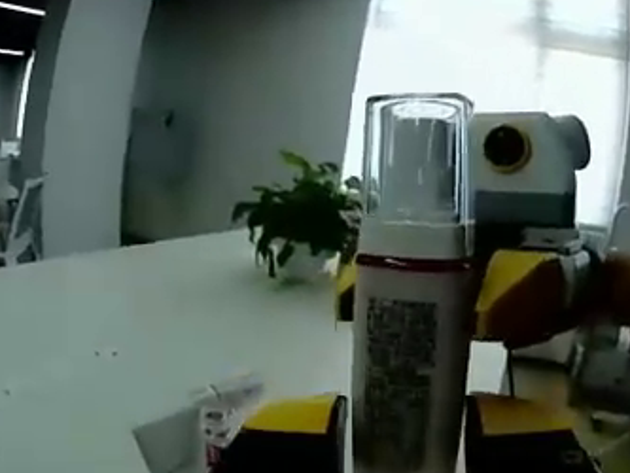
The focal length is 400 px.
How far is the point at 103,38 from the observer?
241.6 centimetres

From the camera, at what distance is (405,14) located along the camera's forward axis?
2.348 m

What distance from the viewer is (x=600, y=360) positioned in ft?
4.892

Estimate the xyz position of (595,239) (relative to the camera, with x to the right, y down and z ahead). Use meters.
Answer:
(1.617, 0.036, 1.926)

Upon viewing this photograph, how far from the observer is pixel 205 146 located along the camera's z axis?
10.453ft

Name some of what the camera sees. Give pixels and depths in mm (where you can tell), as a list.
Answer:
- potted plant [299, 224]: 1060 mm
- white table [0, 366]
- white pump bottle [409, 385]: 100 mm
- small white box [218, 426]: 292 mm

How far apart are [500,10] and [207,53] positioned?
92.94 inches

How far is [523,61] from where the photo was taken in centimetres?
201.1

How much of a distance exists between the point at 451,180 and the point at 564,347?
2643mm

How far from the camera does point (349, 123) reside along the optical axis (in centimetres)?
260.0

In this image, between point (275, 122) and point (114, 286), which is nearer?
point (114, 286)

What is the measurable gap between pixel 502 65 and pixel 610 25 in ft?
2.532

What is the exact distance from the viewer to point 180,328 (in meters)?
0.777

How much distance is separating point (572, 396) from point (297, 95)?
103.33 inches

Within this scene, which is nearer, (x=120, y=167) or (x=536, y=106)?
(x=536, y=106)

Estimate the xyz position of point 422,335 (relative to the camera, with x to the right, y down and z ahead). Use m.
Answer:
(0.027, 0.026, 0.098)

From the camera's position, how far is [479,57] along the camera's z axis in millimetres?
2149
